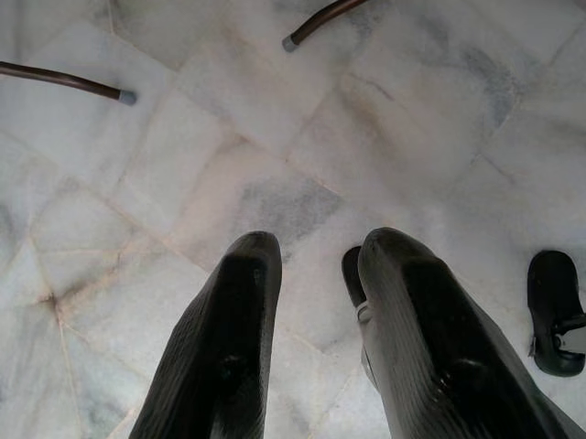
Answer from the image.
Where along the depth axis is the pale tiled floor at x=274, y=137, counting from the camera?
A) 45 inches B) 75 inches C) 28 inches
C) 28 inches
Estimate depth: the point at x=135, y=262.
A) 28 inches B) 56 inches C) 109 inches
A) 28 inches
If you stretched a string from the point at x=299, y=244 straight to the pale tiled floor at x=274, y=137, how long would it be?
A) 5 inches B) 8 inches C) 14 inches
B) 8 inches
How far off is the point at x=79, y=250 from whoever took this picture?
A) 7 inches B) 14 inches C) 4 inches D) 29 inches
D) 29 inches
Between the point at x=135, y=262 and the point at x=226, y=264, how far is it?
A) 49 inches B) 28 inches
B) 28 inches
Say the depth of the point at x=359, y=382.
A) 26 inches B) 56 inches
A) 26 inches
